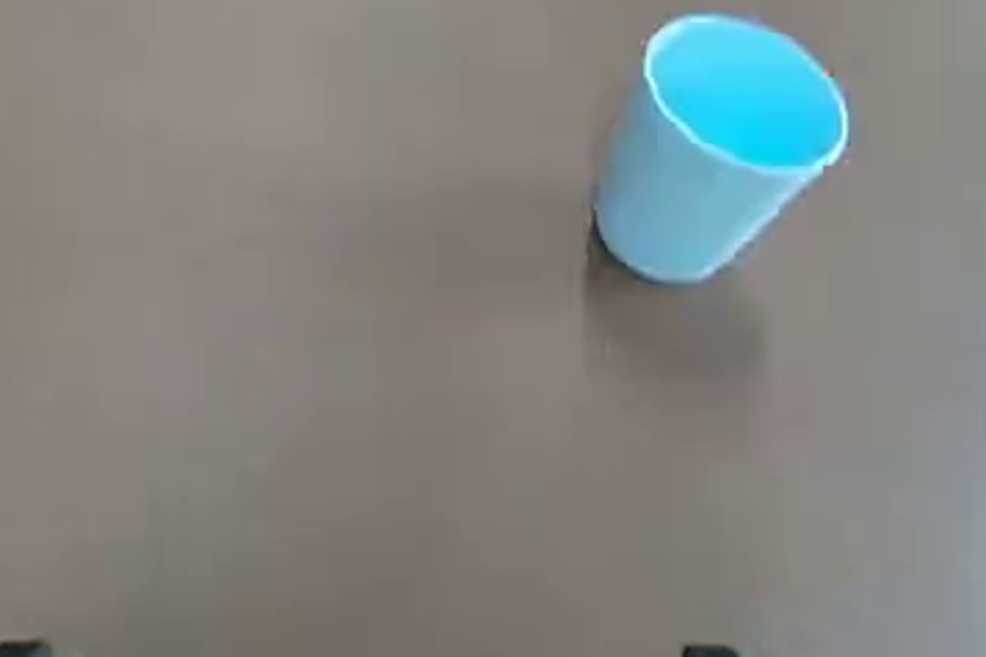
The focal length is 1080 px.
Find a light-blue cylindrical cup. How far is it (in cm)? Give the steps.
Location: (736, 120)
Opposite edges: (602, 239), (797, 44)
Apparent size = sqrt((797 - 602)^2 + (239 - 44)^2) = 276 px
Actual size: about 10.2 cm
Depth = focal length * actual size / apparent size = 1080 * 10.2 / 276 = 39.9 cm
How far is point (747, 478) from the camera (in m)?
0.40
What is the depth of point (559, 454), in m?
0.38
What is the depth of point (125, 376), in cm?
35.6
